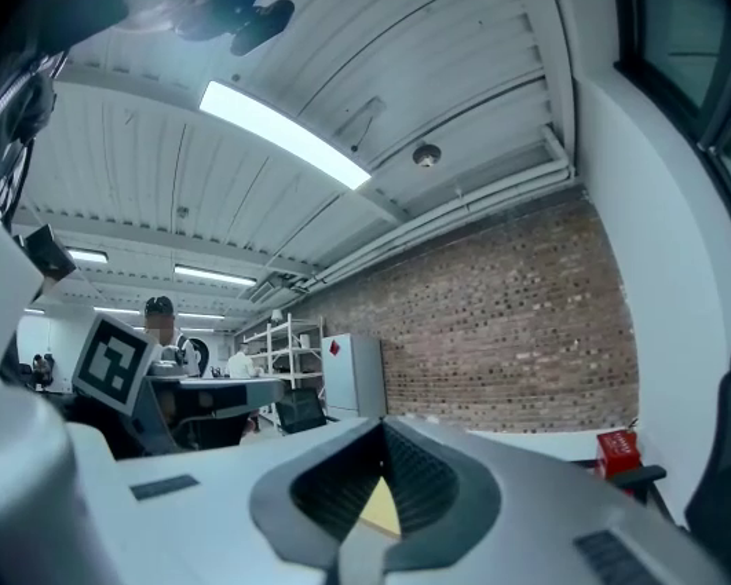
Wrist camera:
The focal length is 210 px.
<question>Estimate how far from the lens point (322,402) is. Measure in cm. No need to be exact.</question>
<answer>313 cm.</answer>
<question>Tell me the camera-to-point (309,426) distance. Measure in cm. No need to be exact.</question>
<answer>169 cm.</answer>
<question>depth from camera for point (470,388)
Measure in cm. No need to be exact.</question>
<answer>169 cm.</answer>
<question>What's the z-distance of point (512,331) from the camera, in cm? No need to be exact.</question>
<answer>154 cm.</answer>
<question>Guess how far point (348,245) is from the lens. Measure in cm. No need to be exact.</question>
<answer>299 cm.</answer>
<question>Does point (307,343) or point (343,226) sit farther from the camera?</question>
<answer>Point (307,343).</answer>
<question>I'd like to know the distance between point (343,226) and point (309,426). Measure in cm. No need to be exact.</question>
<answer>223 cm.</answer>
